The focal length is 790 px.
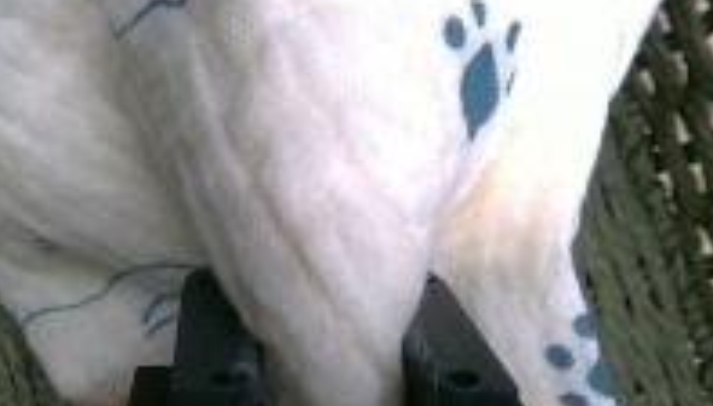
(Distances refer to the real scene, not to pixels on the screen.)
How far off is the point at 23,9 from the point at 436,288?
5.7 cm

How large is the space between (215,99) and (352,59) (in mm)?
14

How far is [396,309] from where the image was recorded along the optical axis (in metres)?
0.08

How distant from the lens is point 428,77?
8.6 centimetres

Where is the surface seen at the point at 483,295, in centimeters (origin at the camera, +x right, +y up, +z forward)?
(1.7, -1.3, 11.0)

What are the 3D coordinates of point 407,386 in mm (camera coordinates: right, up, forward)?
(5, -19, 83)

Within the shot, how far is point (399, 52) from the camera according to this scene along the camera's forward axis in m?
0.08

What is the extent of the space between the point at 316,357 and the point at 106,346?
0.123 feet

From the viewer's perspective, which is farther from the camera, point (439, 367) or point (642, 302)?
point (642, 302)

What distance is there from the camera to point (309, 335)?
81 millimetres

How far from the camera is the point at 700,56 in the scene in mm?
184

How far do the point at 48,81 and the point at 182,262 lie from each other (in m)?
0.03

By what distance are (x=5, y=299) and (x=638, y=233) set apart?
0.15 meters

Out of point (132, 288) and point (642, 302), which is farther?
point (642, 302)

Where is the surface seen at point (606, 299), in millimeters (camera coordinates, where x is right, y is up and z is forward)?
(56, -23, 190)

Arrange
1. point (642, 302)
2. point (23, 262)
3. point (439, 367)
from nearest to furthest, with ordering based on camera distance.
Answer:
point (439, 367) → point (23, 262) → point (642, 302)

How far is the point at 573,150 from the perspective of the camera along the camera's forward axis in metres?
0.11

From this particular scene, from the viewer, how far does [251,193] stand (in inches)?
3.16

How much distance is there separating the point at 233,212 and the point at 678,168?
0.468ft

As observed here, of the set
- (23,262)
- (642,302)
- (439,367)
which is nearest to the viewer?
(439,367)

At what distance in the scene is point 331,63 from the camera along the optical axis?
0.263 feet

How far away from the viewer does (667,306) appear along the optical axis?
19.6 cm
